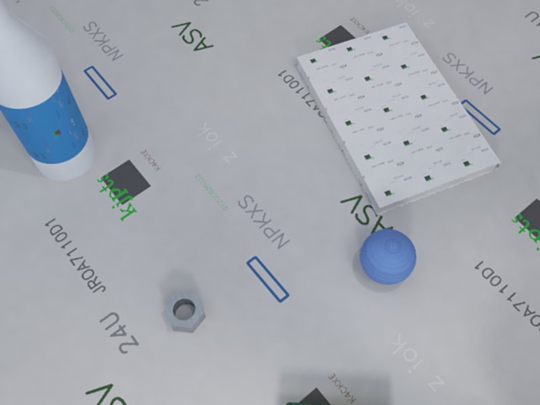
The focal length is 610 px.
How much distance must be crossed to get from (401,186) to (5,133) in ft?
1.656

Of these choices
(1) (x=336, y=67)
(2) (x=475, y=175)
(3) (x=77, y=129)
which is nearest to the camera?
(3) (x=77, y=129)

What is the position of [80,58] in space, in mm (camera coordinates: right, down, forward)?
(-261, -198, 843)

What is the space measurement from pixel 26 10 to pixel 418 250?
0.643m

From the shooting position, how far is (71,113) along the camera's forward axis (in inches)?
26.63

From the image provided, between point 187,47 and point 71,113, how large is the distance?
9.33 inches

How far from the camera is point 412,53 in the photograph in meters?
0.827

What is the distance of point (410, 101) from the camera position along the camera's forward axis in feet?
2.594

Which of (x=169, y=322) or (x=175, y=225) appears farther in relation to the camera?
(x=175, y=225)

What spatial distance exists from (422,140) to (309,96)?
0.530 feet

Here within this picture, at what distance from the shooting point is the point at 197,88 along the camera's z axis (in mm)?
821

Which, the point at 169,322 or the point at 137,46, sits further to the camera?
the point at 137,46

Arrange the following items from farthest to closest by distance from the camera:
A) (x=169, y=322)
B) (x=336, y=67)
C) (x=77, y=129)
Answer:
(x=336, y=67) → (x=77, y=129) → (x=169, y=322)

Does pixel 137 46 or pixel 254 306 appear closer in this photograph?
pixel 254 306

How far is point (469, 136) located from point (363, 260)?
230 mm

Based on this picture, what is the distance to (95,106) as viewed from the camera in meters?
0.807

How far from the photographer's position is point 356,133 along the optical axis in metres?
0.767

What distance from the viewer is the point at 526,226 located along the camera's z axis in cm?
73.4

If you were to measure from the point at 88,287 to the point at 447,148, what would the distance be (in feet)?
1.510

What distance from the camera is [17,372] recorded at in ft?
2.130

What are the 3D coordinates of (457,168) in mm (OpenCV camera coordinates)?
(229, -42, 746)

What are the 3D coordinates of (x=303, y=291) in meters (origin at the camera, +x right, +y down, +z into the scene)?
(0.038, 0.101, 0.693)

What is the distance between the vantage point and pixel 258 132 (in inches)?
31.13
